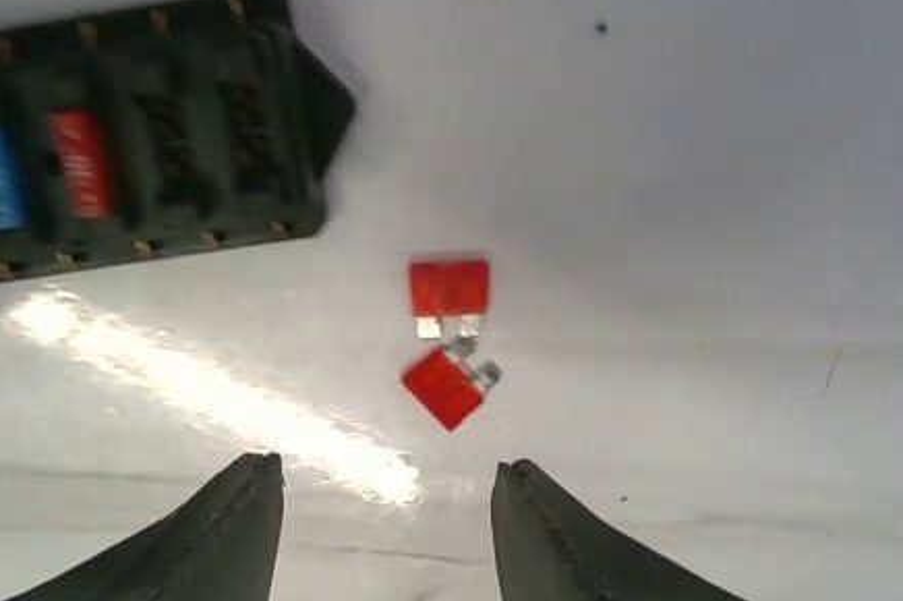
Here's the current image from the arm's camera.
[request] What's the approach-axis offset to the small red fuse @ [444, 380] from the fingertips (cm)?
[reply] About 4.6 cm, forward only.
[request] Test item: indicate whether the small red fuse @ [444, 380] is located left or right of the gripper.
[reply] I'd say right.
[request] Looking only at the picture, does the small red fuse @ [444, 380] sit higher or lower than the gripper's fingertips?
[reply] The small red fuse @ [444, 380] is higher in the picture.
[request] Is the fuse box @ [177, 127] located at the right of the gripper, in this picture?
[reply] no
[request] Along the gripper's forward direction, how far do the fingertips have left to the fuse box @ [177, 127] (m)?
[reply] Something like 0.055 m.
